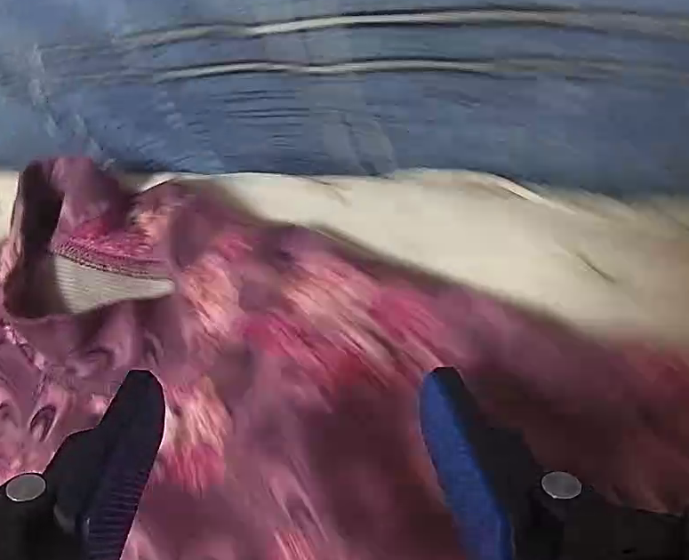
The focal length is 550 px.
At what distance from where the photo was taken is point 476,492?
0.09 metres

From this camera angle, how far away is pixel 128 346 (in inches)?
10.00

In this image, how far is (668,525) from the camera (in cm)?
7.6

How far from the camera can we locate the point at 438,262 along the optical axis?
0.798ft

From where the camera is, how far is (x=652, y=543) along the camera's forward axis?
0.07m

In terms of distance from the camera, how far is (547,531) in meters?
0.08

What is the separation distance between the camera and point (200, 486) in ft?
0.73

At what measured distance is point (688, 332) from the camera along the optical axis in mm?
194
